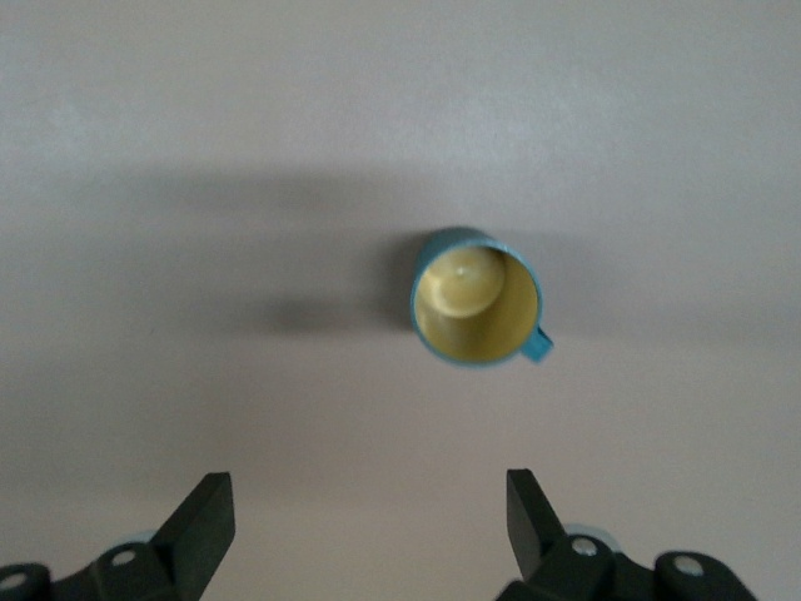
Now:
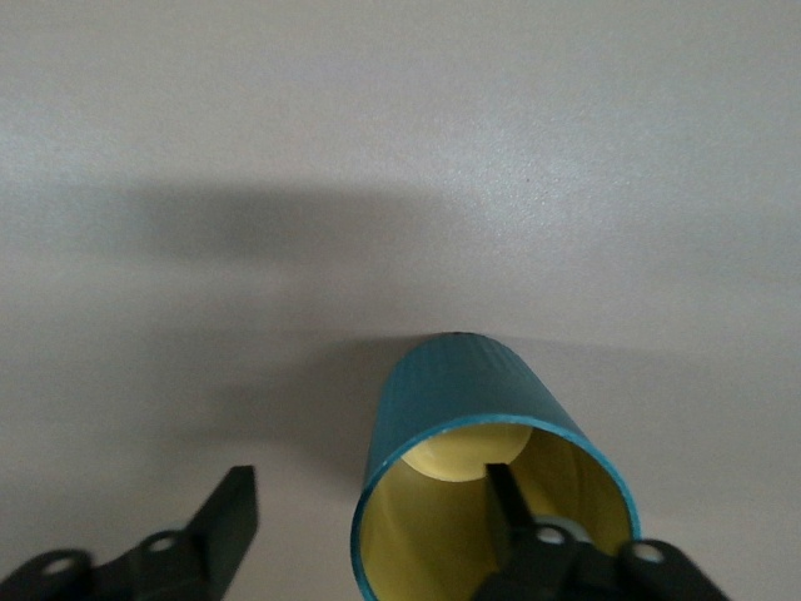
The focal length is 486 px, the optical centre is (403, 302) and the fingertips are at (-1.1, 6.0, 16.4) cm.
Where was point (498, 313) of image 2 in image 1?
[481, 214]
